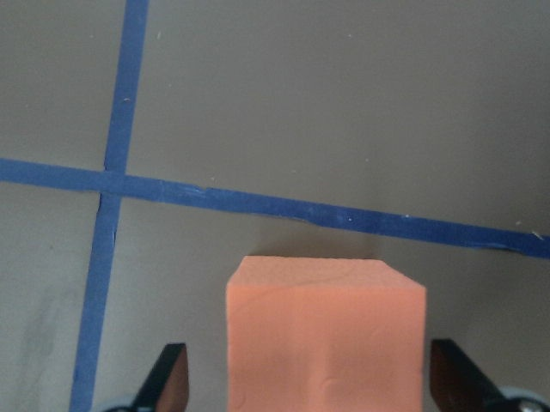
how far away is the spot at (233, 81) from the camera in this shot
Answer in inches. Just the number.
6.8
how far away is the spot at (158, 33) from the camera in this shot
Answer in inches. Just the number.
6.8
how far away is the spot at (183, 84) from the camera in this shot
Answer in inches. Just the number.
6.8
